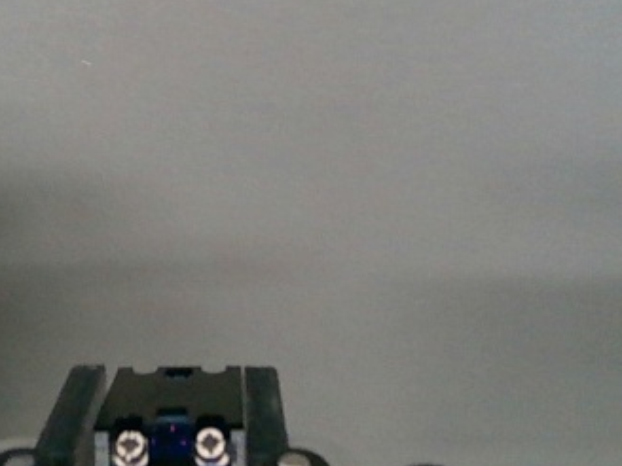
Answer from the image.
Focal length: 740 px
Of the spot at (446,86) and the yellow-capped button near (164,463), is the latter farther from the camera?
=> No.
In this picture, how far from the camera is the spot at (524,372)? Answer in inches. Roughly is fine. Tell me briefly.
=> Its depth is about 16 inches.
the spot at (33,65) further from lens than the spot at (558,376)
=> No.
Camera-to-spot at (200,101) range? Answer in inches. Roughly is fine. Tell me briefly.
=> Somewhere near 14 inches.
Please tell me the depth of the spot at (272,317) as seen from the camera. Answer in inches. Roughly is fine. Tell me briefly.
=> The camera is 15 inches from the spot at (272,317).
